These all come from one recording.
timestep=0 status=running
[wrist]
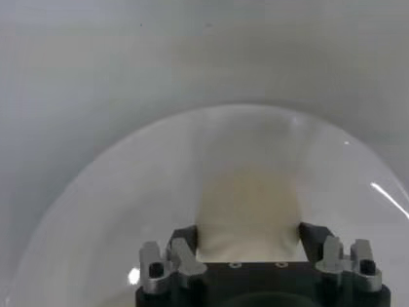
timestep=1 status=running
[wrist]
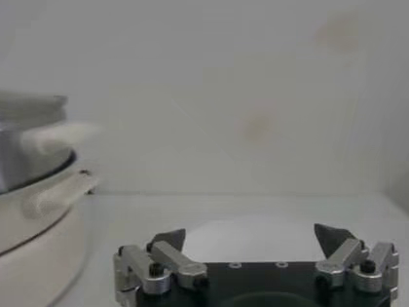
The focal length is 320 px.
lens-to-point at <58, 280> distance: 380 millimetres
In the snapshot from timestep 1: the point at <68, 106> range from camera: 666 millimetres
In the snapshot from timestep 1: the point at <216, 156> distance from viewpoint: 664 millimetres
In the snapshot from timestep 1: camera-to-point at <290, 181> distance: 667 millimetres
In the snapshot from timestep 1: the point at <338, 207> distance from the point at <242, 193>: 197 millimetres
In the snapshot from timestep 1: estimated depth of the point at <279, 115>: 639 millimetres
